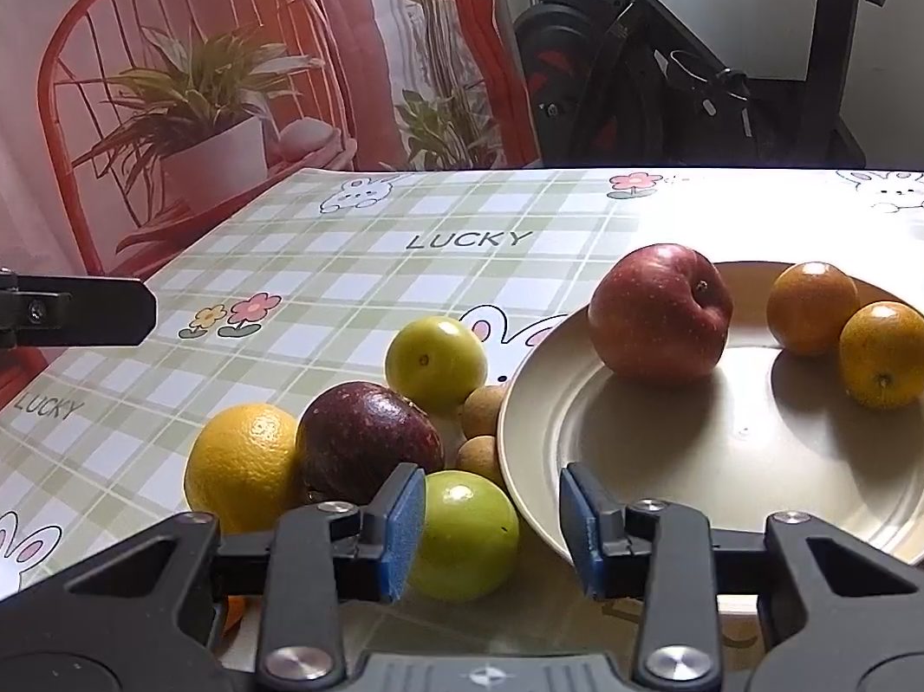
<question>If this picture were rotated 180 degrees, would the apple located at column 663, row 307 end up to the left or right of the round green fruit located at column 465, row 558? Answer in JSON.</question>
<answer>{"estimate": "left"}</answer>
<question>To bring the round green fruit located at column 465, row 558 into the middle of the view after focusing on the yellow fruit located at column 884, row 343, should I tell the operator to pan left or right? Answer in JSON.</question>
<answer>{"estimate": "left"}</answer>
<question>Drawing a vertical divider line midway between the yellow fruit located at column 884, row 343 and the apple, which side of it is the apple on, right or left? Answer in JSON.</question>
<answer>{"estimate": "left"}</answer>
